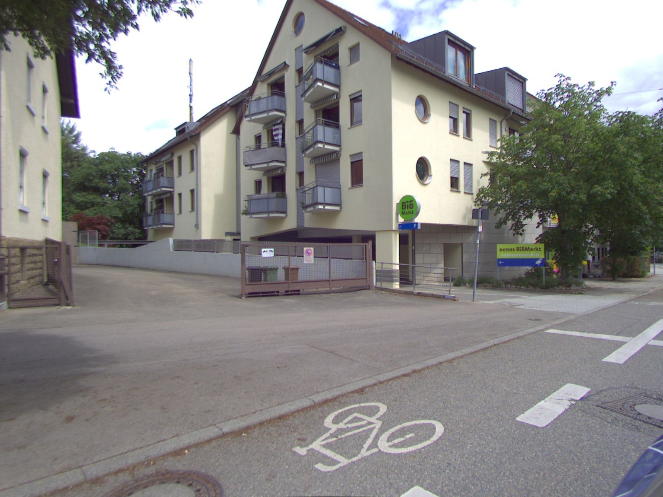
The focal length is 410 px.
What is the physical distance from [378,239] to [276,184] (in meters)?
9.65

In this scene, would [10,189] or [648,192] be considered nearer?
[10,189]

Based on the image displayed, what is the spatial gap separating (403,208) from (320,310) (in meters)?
8.11

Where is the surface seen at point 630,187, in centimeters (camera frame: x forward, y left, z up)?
(1638, -1193, 232)

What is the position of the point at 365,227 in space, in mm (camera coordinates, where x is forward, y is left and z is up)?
(18618, -1524, 912)

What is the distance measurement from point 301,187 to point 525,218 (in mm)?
12893

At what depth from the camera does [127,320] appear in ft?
29.2

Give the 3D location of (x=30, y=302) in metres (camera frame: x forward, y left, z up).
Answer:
(10.30, 7.53, -1.31)

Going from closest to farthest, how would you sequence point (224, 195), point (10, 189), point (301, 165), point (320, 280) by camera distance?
point (10, 189) < point (320, 280) < point (301, 165) < point (224, 195)

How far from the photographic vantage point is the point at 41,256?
13863mm

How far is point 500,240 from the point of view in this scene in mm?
22955

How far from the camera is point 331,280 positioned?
45.8 ft

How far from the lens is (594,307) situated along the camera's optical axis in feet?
37.8

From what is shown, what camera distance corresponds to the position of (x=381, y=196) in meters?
17.9

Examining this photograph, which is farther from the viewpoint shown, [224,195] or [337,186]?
[224,195]

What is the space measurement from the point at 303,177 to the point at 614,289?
1583cm

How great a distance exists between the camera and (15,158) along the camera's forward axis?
1094cm

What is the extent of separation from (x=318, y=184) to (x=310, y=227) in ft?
13.8

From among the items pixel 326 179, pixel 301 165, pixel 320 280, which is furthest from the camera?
pixel 301 165

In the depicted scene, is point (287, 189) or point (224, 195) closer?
point (287, 189)

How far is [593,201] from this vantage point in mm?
16723

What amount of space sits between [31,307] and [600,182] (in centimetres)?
1833

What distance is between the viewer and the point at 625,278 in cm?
2437
